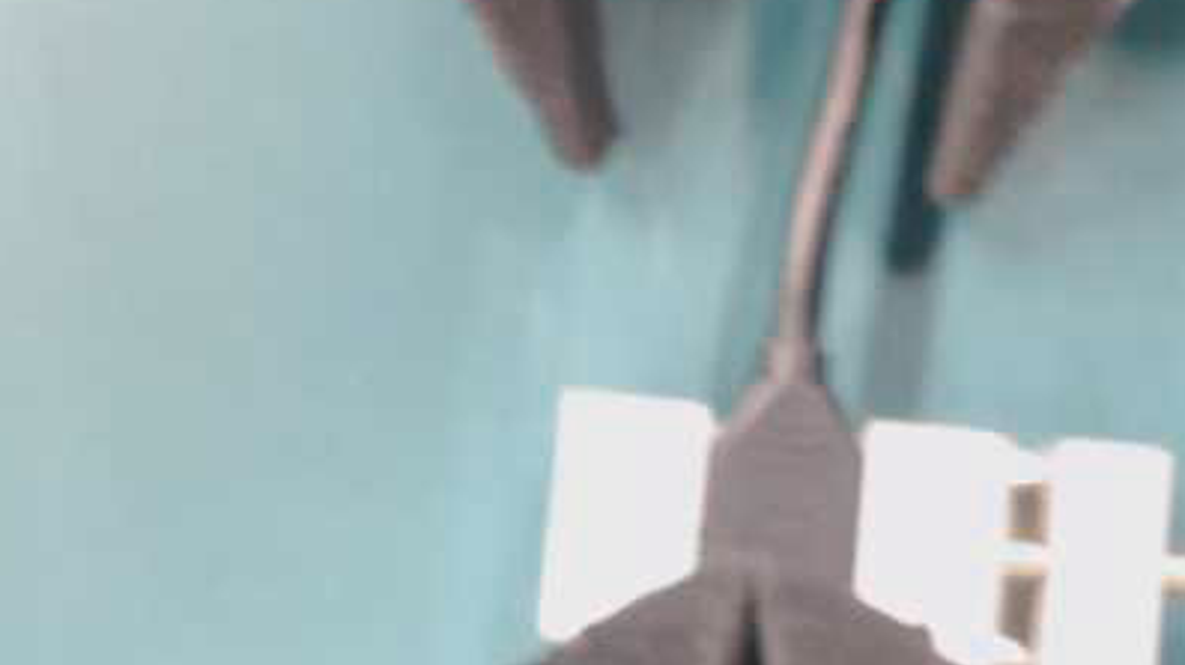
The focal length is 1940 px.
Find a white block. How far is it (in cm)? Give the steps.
Pixel: (631, 454)
Edge pixels: (551, 512), (699, 527)
Size in the image = √((699 - 551)² + (527 - 512)²) = 149 px
Actual size ≈ 1.7 cm
Distance from the camera = focal length × actual size / size in the image = 1940 × 1.7 / 149 = 22.1 cm
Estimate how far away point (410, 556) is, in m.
0.241
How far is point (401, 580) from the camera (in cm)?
24.1
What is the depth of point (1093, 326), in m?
0.253
